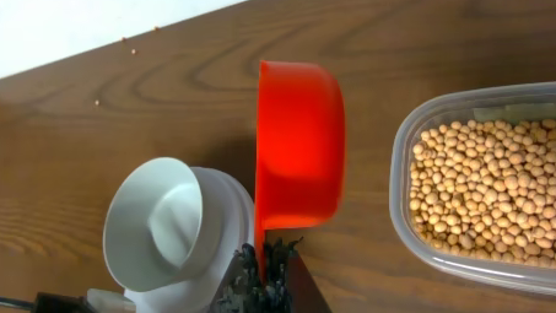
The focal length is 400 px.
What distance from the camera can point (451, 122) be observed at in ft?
0.92

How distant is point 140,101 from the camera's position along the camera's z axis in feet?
1.83

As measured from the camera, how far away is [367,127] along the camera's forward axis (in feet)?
1.23

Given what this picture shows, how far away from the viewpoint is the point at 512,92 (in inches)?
10.11

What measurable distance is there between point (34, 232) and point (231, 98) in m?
0.37

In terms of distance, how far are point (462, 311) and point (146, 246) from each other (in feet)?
0.92

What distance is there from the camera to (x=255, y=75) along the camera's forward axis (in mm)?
464

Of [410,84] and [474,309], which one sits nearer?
[474,309]

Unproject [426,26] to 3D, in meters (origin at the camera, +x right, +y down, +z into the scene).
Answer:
(0.141, -0.124, 0.382)

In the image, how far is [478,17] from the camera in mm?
361

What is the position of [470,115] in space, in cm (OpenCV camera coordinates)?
(13.1, -2.8, 27.7)

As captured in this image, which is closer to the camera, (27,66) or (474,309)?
(474,309)

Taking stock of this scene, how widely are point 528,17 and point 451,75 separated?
2.99 inches

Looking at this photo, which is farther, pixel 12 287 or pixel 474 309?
pixel 12 287

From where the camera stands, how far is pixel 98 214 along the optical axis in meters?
0.52

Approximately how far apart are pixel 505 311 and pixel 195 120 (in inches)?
14.23

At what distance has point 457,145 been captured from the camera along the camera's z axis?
10.94 inches
